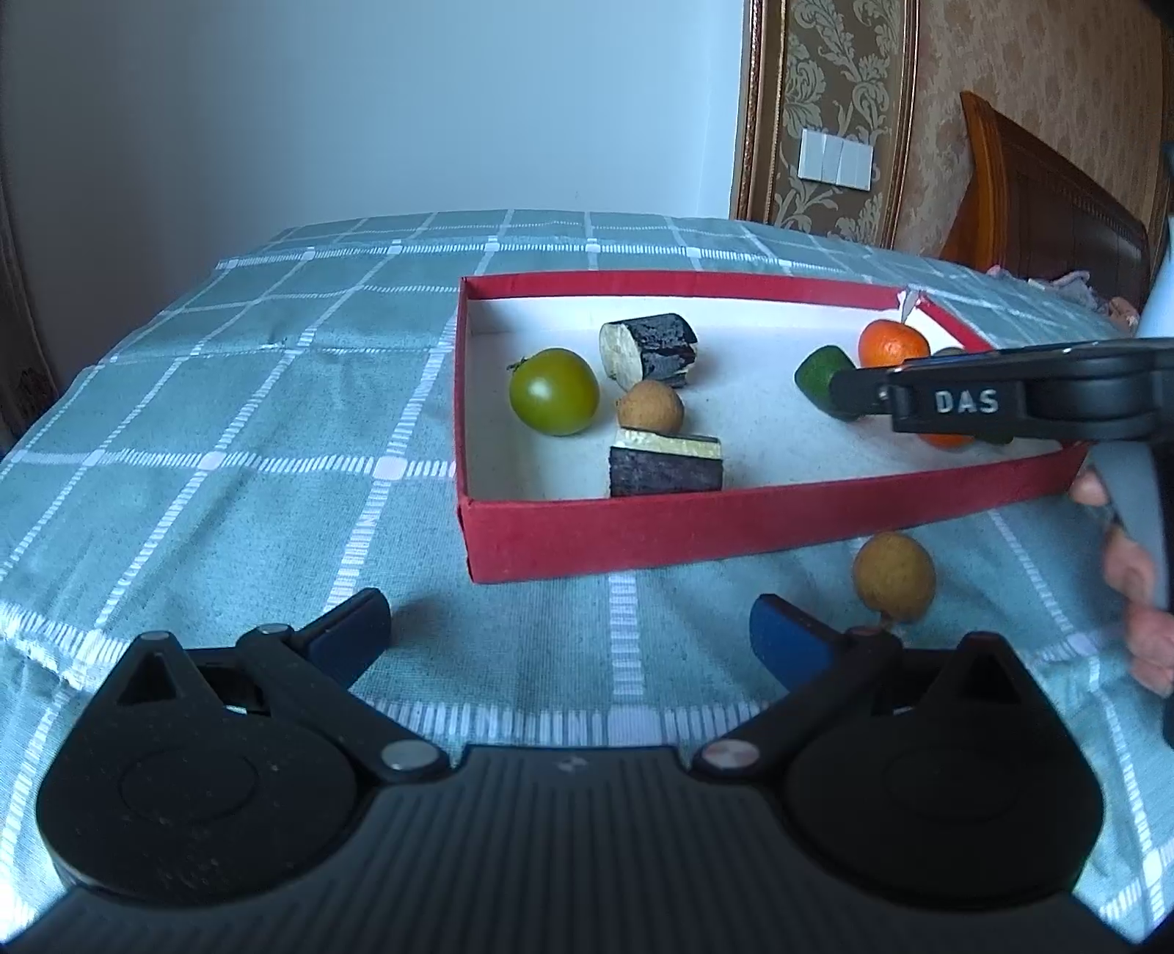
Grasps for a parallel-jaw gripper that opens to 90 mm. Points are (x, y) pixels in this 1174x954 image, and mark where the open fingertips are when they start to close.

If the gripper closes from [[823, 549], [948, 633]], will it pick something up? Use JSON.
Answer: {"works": false, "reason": "blocked"}

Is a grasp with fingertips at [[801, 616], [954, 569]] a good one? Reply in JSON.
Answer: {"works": true}

